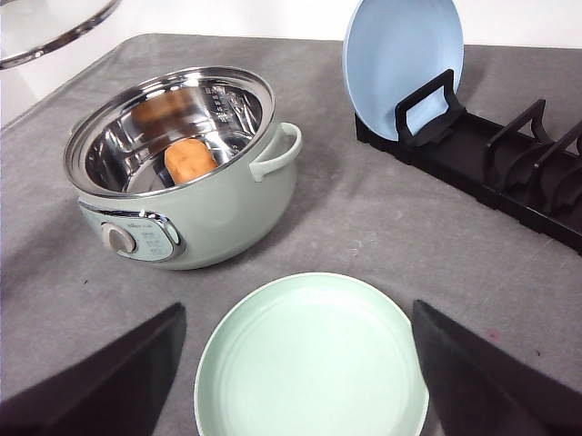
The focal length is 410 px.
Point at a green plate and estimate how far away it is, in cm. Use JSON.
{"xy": [312, 359], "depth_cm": 37.8}
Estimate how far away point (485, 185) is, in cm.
45.6
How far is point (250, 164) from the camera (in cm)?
40.5
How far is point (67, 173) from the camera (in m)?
0.429
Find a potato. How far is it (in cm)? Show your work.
Position in the image: (189, 161)
Endpoints: (168, 169), (208, 149)
Apparent span = sqrt((208 - 168)**2 + (169 - 149)**2) = 45 px
Actual span ~ 5.2 cm
Distance = focal length * actual span / apparent span = 410 * 5.2 / 45 = 47.4 cm
